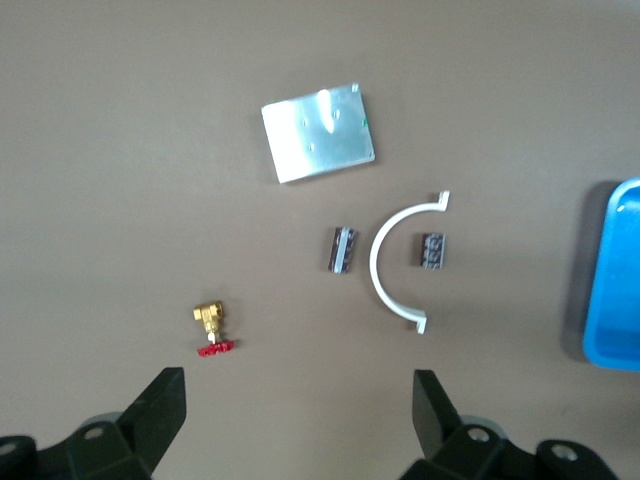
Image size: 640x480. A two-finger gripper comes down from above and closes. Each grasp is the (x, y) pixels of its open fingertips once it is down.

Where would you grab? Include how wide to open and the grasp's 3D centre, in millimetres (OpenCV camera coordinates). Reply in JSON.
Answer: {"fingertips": [[202, 328], [229, 322]], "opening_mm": 41, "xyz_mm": [-158, 120, 570]}

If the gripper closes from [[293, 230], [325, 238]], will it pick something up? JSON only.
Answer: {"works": false, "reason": "misses"}

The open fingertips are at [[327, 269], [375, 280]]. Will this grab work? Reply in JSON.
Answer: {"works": false, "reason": "blocked"}

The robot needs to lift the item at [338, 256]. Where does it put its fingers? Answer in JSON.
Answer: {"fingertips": [[325, 246], [357, 252]]}

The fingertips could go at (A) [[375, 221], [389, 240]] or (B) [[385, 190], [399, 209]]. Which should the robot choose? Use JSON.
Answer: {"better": "A", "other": "finger_hits_object"}

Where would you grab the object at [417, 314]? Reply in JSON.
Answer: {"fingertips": [[362, 253], [382, 255]]}

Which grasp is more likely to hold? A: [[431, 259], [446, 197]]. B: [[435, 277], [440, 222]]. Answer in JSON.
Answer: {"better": "B", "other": "finger_hits_object"}

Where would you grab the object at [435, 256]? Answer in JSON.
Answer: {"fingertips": [[413, 249], [446, 250]]}

